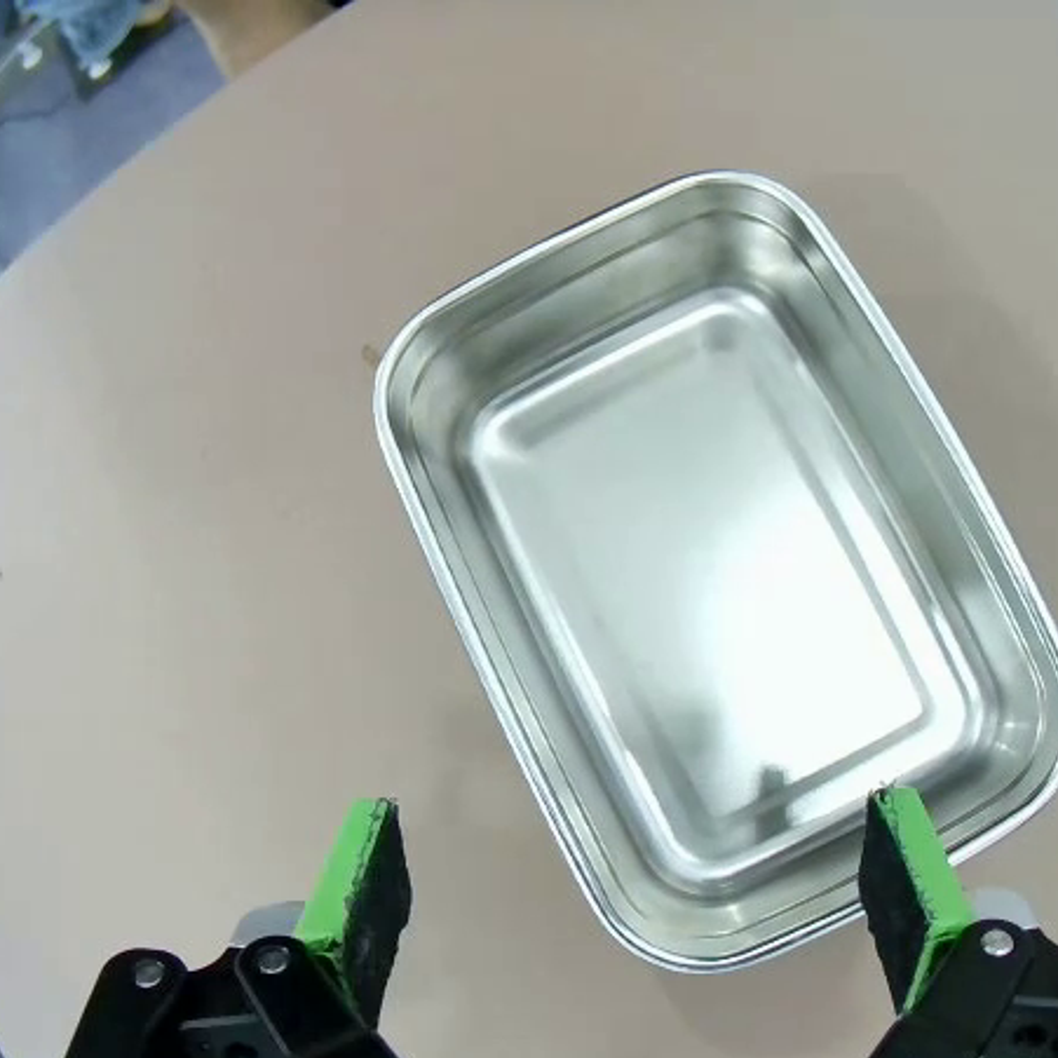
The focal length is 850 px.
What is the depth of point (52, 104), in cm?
147.6
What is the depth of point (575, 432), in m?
0.258
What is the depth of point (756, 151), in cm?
26.0
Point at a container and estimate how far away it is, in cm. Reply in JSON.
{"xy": [742, 599], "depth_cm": 24.4}
